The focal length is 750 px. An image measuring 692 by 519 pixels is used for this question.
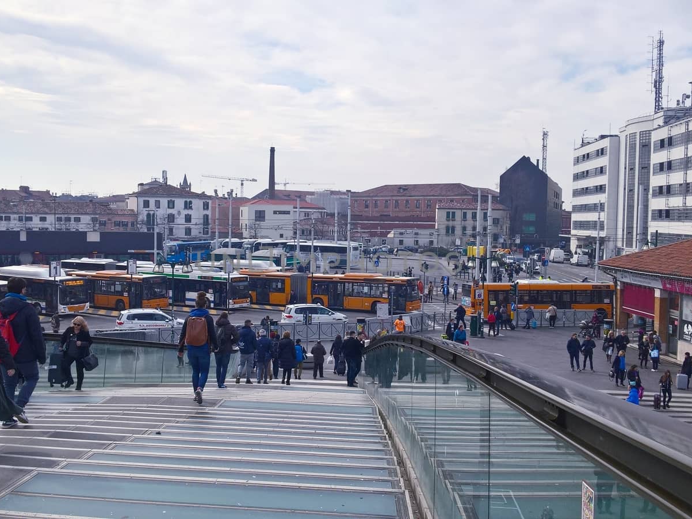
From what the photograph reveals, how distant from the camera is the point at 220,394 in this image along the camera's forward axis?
10965mm

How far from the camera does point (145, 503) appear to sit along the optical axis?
4.82m

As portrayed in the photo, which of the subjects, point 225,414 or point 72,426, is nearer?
point 72,426

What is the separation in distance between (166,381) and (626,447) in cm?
1336

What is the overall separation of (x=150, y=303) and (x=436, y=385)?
3791cm

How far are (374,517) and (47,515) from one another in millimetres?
2024

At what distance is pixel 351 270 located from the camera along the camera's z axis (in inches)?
2600

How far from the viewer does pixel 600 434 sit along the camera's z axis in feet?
6.61

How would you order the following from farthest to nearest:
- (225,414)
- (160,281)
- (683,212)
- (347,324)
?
(683,212) → (160,281) → (347,324) → (225,414)

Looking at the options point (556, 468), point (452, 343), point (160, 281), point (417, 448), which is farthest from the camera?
point (160, 281)

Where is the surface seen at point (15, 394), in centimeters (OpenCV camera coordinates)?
(-394, 161, 883)

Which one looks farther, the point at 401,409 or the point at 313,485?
the point at 401,409

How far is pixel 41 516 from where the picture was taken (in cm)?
444

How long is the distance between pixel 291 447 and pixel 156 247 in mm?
59611

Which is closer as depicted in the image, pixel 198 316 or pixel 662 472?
pixel 662 472

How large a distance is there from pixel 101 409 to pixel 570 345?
789 inches

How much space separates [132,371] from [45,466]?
8.26 metres

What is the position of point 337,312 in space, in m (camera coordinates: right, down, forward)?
(-0.46, 2.94, 41.85)

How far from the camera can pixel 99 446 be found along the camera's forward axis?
637cm

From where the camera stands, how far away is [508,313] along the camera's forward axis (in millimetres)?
37150

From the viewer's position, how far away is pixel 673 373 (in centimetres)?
2582

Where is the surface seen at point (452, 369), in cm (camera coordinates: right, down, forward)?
(61, 63, 429)

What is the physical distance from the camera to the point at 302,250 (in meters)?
71.1
